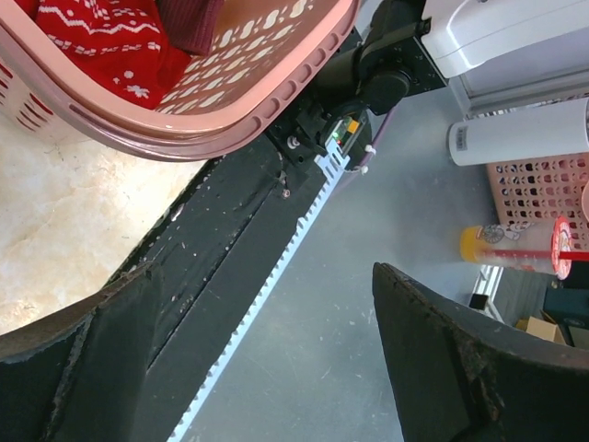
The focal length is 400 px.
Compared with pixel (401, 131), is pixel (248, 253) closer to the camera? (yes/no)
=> yes
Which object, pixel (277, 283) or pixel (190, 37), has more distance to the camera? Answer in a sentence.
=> Between pixel (190, 37) and pixel (277, 283), the one that lies farther from the camera is pixel (277, 283).
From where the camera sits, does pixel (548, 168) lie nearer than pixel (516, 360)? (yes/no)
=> no
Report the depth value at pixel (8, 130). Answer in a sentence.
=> From the look of it, pixel (8, 130) is 24.7 cm from the camera.
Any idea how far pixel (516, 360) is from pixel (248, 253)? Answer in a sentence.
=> Pixel (516, 360) and pixel (248, 253) sit about 32.2 cm from each other.
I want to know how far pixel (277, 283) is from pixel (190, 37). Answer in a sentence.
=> The Euclidean distance from pixel (277, 283) to pixel (190, 37) measures 24.5 cm.
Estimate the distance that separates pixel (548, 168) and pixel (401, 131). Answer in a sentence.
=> Going straight from pixel (548, 168) to pixel (401, 131) covers 27.3 cm.
